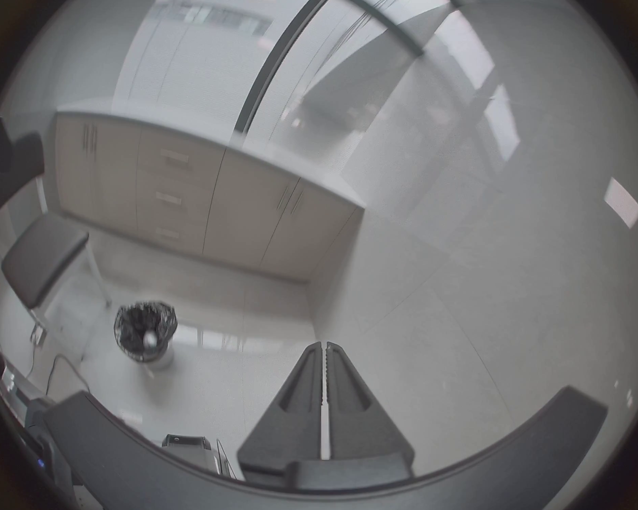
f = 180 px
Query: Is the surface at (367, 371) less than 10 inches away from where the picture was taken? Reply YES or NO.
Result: NO
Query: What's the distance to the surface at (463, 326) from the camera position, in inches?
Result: In camera coordinates, the surface at (463, 326) has a depth of 17 inches.
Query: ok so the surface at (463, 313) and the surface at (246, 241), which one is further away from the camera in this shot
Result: Between the surface at (463, 313) and the surface at (246, 241), the object deeper in the scene is the surface at (246, 241).
